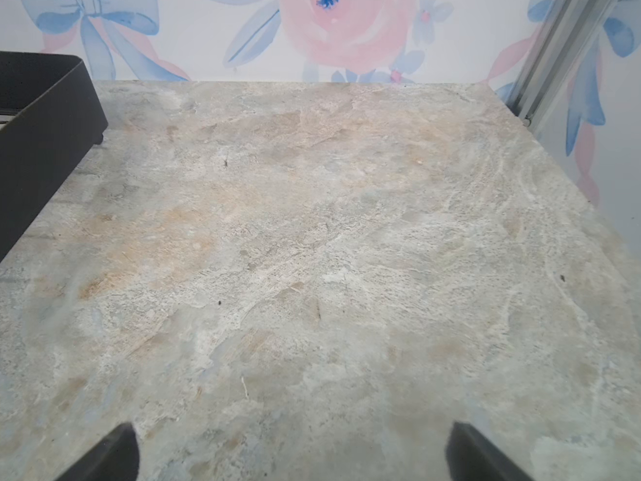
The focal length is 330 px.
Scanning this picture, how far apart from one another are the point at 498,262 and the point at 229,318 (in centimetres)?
18.8

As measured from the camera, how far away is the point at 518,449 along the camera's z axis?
0.530ft

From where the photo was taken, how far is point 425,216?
0.868ft

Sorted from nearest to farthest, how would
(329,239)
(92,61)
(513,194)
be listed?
(329,239) → (513,194) → (92,61)

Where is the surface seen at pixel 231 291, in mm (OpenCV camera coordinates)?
(-58, 31, 205)

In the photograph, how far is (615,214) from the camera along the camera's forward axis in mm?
338

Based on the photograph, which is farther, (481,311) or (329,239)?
(329,239)

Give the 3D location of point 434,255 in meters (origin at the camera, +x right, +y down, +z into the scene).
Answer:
(0.079, 0.011, 0.239)

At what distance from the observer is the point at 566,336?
0.674 feet

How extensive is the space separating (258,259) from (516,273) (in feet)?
0.58

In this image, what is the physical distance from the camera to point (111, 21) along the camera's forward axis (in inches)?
13.77

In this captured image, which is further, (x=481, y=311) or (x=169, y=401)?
(x=481, y=311)

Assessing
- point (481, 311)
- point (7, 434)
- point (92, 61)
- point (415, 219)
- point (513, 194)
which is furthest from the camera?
point (92, 61)

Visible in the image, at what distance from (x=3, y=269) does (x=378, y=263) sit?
0.25m

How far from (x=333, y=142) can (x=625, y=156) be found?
272mm

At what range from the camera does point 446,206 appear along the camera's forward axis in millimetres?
274

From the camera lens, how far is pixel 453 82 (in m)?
0.43

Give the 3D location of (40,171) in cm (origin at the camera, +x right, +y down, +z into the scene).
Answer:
(-18.4, -4.3, 20.3)

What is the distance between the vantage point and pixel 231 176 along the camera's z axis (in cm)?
27.9

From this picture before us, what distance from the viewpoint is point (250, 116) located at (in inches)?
13.66

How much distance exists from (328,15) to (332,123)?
117 mm

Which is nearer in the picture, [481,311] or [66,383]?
[66,383]

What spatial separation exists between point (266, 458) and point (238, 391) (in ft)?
0.11
